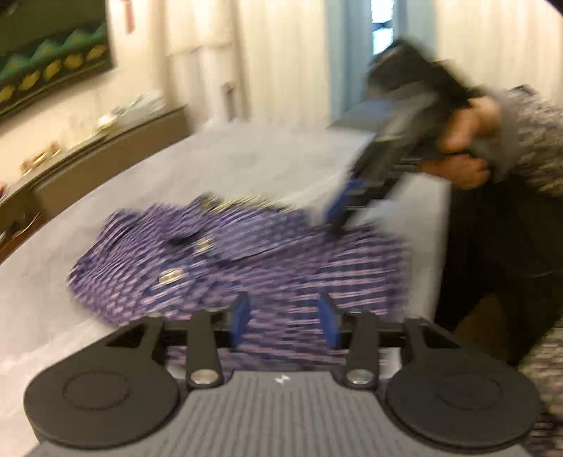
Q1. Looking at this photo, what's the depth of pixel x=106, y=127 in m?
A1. 1.27 m.

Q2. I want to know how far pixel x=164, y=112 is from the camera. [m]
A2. 1.41 m.

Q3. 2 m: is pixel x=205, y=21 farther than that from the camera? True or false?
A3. False.

